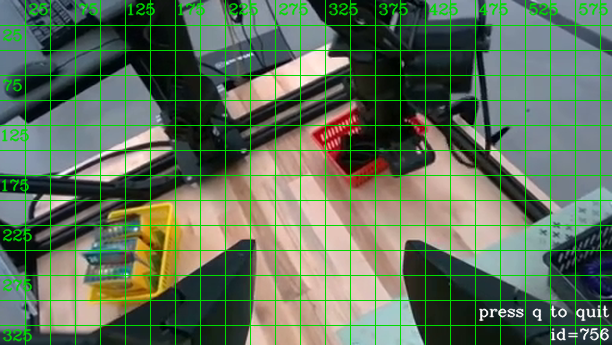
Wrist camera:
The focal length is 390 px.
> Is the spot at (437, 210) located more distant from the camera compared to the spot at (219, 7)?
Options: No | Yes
No
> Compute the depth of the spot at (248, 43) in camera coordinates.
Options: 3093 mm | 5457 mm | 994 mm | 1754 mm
1754 mm
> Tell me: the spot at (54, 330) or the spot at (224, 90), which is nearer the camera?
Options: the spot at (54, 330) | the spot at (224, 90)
the spot at (54, 330)
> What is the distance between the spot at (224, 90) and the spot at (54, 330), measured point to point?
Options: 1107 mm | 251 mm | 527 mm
527 mm
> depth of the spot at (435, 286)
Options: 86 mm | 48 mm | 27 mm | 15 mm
86 mm
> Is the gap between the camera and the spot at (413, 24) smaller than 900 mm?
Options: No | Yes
Yes
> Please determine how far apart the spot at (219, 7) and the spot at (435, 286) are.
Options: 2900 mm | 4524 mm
2900 mm
